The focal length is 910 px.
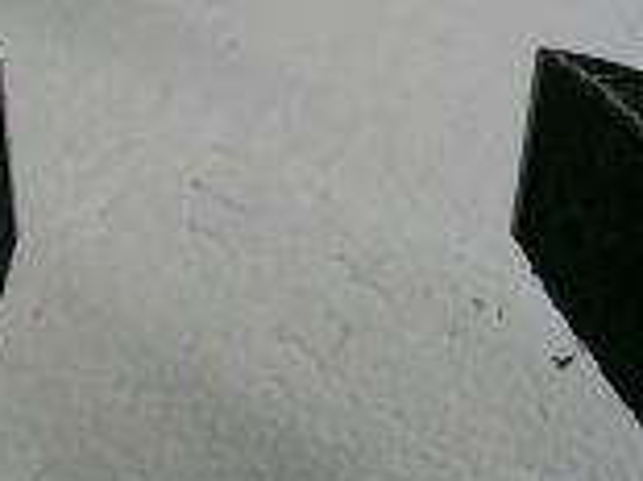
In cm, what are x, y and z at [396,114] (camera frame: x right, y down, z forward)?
(1.6, -2.8, 20.4)

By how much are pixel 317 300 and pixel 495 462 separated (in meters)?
0.042

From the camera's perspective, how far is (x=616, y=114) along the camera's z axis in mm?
94

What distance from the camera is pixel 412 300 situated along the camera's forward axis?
17.6 centimetres

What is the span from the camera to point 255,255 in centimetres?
17.9

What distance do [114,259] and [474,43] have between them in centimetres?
10.3

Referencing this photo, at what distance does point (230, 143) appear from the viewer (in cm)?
19.5

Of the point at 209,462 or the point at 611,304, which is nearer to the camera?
the point at 611,304

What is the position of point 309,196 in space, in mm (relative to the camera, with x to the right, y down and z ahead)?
(-3, -9, 188)

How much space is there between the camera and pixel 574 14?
22.9 centimetres

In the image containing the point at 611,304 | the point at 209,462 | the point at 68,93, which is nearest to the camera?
the point at 611,304

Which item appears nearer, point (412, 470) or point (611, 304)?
point (611, 304)

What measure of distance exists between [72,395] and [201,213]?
0.151 ft

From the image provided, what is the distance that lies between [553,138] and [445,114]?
0.101 meters

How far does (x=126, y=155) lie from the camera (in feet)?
0.623

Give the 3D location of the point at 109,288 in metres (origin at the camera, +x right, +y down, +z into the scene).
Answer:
(-0.041, 0.009, 0.171)

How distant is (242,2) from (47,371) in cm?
10.8

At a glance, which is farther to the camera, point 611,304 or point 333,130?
point 333,130

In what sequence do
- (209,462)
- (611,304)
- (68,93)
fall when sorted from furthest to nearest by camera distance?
(68,93) → (209,462) → (611,304)

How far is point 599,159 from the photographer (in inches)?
3.82

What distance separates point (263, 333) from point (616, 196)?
0.087 metres

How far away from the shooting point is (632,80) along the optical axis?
101 mm

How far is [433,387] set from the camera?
0.547 feet
